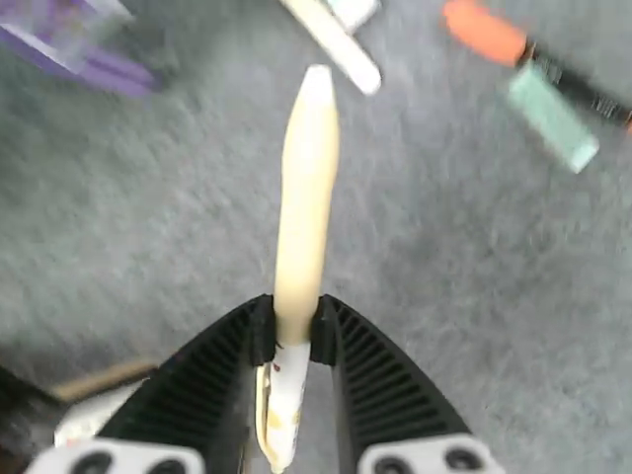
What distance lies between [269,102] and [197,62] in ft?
0.125

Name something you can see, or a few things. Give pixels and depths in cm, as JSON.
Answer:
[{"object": "orange marker", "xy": [484, 30], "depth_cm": 21.4}, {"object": "cream pen", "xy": [304, 189], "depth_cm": 10.6}]

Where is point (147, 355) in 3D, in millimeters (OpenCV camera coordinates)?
(-101, 66, 252)

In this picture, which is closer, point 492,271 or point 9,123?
point 9,123

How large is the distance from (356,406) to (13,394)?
0.244 metres

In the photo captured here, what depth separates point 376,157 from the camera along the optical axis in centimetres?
23.7

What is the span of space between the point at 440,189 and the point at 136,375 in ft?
0.660

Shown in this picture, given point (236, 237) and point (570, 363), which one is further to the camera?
point (570, 363)

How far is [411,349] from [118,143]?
0.198 metres

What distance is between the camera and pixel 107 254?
0.235 metres

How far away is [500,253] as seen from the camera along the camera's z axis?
260 mm

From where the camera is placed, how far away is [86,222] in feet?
0.755

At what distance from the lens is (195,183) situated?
0.230 meters

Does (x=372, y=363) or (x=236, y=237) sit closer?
(x=372, y=363)

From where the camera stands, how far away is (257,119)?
0.225 meters

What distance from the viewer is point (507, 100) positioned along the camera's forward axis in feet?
0.777

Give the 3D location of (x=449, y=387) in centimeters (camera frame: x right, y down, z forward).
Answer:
(7.7, 9.4, 27.9)

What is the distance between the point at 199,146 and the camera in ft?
0.741
